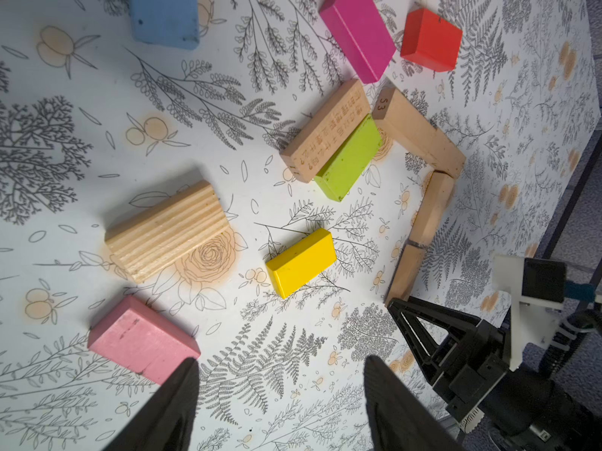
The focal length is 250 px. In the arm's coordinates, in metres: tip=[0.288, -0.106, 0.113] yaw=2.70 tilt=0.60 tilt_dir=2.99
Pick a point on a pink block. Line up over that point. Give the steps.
Pink block: pixel (141, 339)
Spot straight below the gripper: (201, 266)
Offset right in the image: about -0.041 m
Offset up in the image: about -0.027 m
Image right, in the arm's axes = (cos(yaw), sin(yaw)) = (cos(2.70), sin(2.70)) = (-0.904, 0.427)
Image up, in the arm's axes = (-sin(yaw), cos(yaw)) = (-0.427, -0.904)
Move = offset right * image right + offset up * image up = -0.041 * (-0.904, 0.427) + (-0.027) * (-0.427, -0.904) = (0.049, 0.007) m
Target = tip + move = (0.288, -0.106) + (0.049, 0.007) = (0.337, -0.099) m
Length of the move = sqrt(0.049^2 + 0.007^2) = 0.049 m
Lined up before the move (within 0.02 m)? 0.049 >= 0.02, so no
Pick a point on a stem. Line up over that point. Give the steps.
Stem: pixel (435, 206)
Spot straight below the gripper: (201, 266)
Offset right in the image: about 0.248 m
Offset up in the image: about 0.009 m
Image right, in the arm's axes = (cos(yaw), sin(yaw)) = (cos(2.70), sin(2.70)) = (-0.904, 0.427)
Image up, in the arm's axes = (-sin(yaw), cos(yaw)) = (-0.427, -0.904)
Move = offset right * image right + offset up * image up = 0.248 * (-0.904, 0.427) + 0.009 * (-0.427, -0.904) = (-0.228, 0.098) m
Target = tip + move = (0.288, -0.106) + (-0.228, 0.098) = (0.060, -0.008) m
Length of the move = sqrt((-0.228)^2 + 0.098^2) = 0.248 m
Lined up before the move (within 0.02 m)? 0.248 >= 0.02, so no
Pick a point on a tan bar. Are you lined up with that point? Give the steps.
Tan bar: pixel (417, 131)
Spot straight below the gripper: (201, 266)
Offset right in the image: about 0.194 m
Offset up in the image: about 0.081 m
Image right, in the arm's axes = (cos(yaw), sin(yaw)) = (cos(2.70), sin(2.70)) = (-0.904, 0.427)
Image up, in the arm's axes = (-sin(yaw), cos(yaw)) = (-0.427, -0.904)
Move = offset right * image right + offset up * image up = 0.194 * (-0.904, 0.427) + 0.081 * (-0.427, -0.904) = (-0.210, 0.010) m
Target = tip + move = (0.288, -0.106) + (-0.210, 0.010) = (0.078, -0.096) m
Length of the move = sqrt((-0.210)^2 + 0.010^2) = 0.210 m
Lined up (within 0.02 m)? 0.210 >= 0.02, so no
